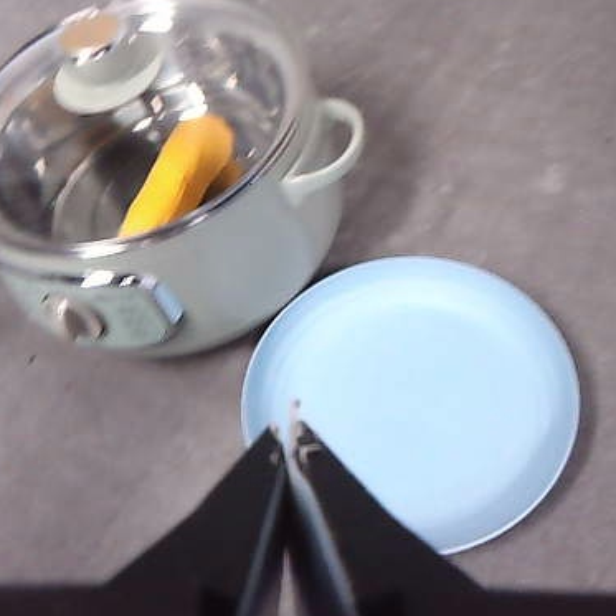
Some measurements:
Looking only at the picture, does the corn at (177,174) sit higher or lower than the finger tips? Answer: In the picture, the corn at (177,174) appears higher than the finger tips.
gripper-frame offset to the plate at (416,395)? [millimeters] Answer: Go 80 mm right, 150 mm down and 294 mm forward.
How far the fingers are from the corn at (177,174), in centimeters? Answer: 37.7 cm in a straight line.
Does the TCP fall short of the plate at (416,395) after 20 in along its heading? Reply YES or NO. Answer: NO
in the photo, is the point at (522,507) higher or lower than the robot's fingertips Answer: The point at (522,507) is lower in the photo.
